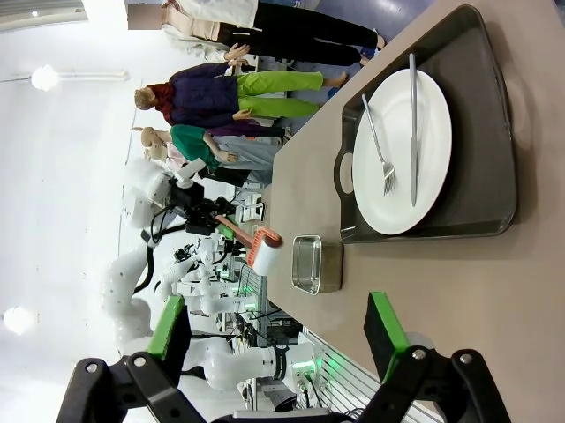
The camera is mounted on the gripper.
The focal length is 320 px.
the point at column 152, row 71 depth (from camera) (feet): 13.7
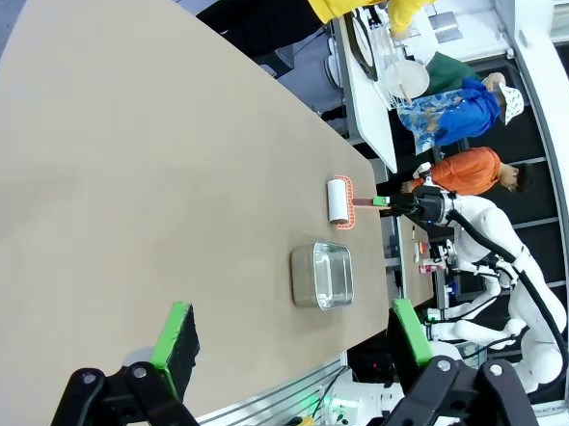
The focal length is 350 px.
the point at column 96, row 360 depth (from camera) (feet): 0.9
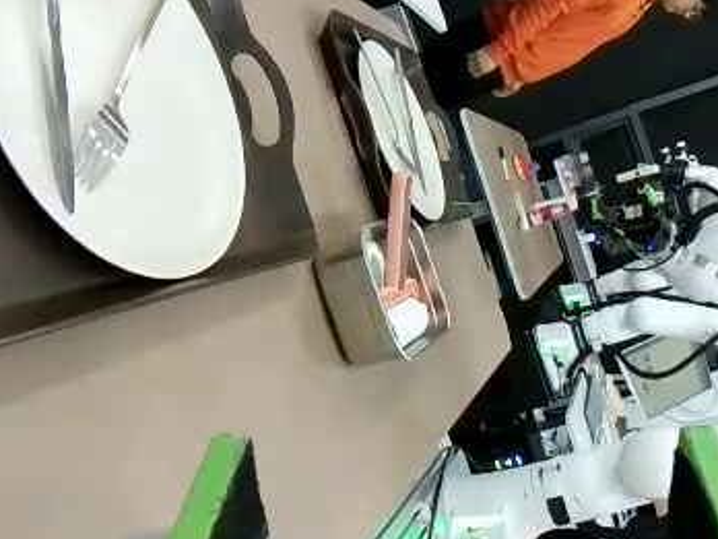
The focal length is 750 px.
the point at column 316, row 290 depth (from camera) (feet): 2.1
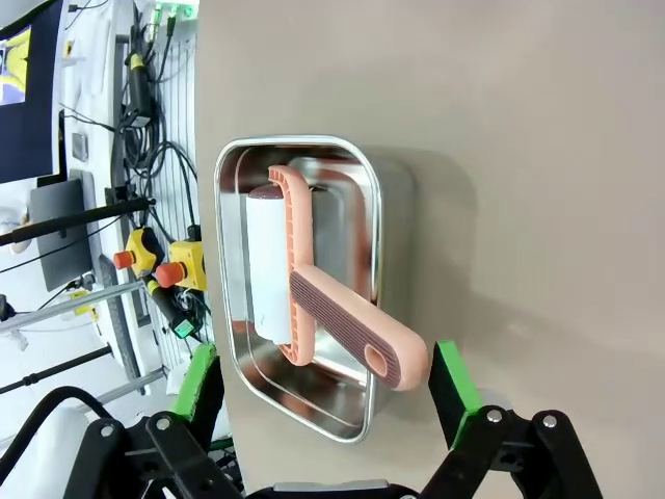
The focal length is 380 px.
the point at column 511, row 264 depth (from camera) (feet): 0.6
